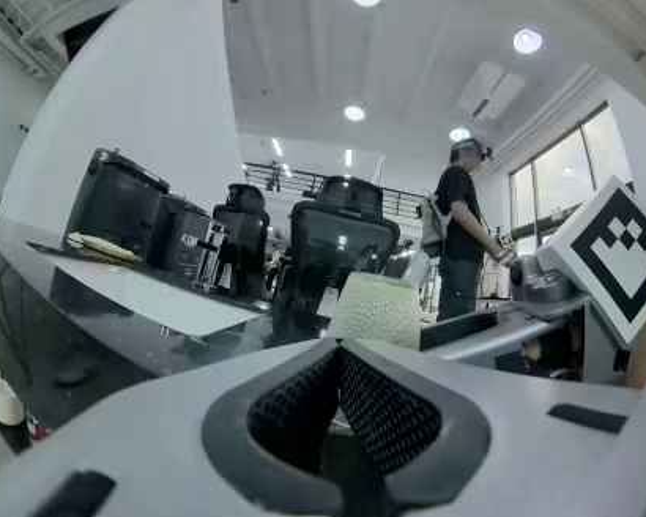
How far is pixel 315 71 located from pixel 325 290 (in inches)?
213.99

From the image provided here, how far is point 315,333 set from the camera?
1.366 ft

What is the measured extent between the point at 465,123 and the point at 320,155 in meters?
4.09

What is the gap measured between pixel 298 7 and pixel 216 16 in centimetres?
252.4

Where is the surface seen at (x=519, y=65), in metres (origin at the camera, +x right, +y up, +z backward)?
(3.944, 3.758, -2.908)

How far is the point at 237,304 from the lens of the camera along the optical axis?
20.84 inches

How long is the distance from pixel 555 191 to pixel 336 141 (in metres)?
5.74

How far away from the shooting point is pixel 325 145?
6237mm

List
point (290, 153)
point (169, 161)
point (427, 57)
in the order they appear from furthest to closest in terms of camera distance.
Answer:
point (290, 153), point (427, 57), point (169, 161)

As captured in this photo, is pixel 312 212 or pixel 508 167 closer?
pixel 312 212

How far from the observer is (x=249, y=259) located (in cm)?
146.0

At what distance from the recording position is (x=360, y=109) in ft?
16.70

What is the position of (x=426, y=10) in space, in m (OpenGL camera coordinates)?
(1.789, 4.323, -2.609)

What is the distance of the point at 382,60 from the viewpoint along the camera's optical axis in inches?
150.56

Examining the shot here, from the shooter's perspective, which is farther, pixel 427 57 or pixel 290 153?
pixel 290 153

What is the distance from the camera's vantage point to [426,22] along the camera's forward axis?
9.292ft

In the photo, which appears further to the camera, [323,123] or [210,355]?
[323,123]

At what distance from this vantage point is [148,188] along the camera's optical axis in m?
1.30

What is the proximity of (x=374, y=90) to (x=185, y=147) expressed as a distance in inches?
179.08

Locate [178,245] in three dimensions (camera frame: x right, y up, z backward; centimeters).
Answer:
(-122.1, 8.7, -186.5)

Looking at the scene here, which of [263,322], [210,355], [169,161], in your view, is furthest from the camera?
[169,161]

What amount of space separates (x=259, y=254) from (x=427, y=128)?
5826 millimetres

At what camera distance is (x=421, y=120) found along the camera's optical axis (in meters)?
5.00
